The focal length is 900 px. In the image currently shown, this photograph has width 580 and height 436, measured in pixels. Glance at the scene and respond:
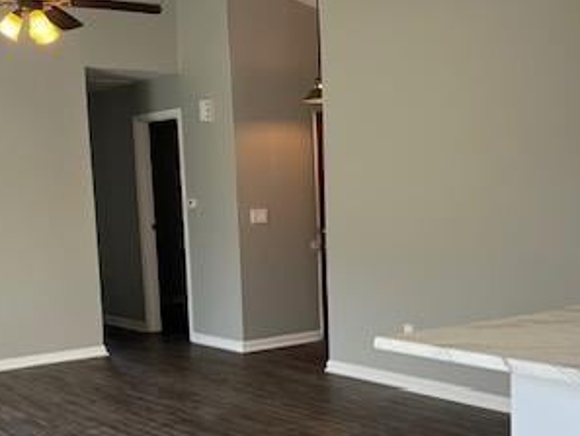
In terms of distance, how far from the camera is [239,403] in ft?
19.1

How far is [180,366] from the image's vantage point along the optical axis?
7156mm

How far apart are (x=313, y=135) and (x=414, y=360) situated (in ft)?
9.22

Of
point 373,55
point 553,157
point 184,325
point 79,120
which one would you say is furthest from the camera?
point 184,325

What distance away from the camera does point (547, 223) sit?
5025 millimetres

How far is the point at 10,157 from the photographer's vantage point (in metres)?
7.34

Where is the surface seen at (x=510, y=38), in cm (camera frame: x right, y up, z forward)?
(126, 101, 520)

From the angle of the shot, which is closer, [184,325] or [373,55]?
[373,55]

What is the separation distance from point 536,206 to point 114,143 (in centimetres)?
530

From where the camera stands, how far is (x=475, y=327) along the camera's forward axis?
2.98 meters

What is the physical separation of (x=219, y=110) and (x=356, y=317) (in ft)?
7.69

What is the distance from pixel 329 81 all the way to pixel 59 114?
94.7 inches

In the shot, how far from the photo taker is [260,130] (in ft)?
25.4

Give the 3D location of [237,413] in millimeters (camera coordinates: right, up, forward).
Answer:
(-332, -1227, 5566)

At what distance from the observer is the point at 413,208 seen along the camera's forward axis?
5893 millimetres

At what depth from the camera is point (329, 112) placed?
6580 millimetres

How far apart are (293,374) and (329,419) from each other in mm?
1365

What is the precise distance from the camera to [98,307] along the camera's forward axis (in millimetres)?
7743

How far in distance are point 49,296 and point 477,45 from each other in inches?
161

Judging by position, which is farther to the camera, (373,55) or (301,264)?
(301,264)

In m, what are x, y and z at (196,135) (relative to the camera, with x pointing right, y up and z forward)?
(-0.82, 0.71, 8.01)

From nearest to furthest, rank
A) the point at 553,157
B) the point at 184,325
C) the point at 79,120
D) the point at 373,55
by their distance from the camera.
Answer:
the point at 553,157 → the point at 373,55 → the point at 79,120 → the point at 184,325
